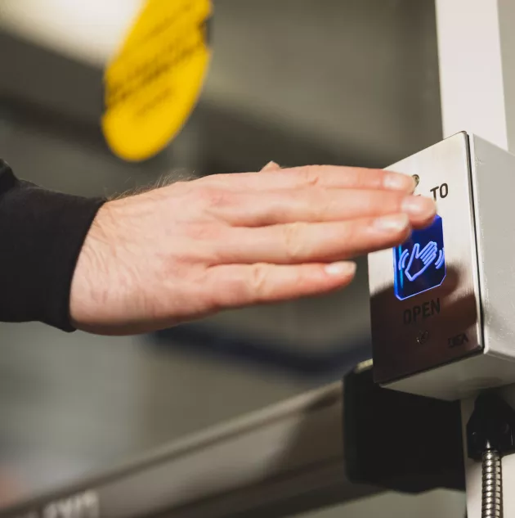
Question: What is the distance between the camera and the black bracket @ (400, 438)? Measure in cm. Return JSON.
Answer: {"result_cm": 72.9}

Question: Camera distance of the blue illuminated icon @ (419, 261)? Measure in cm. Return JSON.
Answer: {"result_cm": 65.2}

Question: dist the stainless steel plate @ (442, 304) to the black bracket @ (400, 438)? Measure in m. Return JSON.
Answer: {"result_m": 0.122}

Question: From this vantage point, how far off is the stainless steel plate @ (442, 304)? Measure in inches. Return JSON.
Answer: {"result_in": 24.9}

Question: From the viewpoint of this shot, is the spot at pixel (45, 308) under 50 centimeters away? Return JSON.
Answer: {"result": false}

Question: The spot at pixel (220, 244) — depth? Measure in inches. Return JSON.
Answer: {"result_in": 24.4}

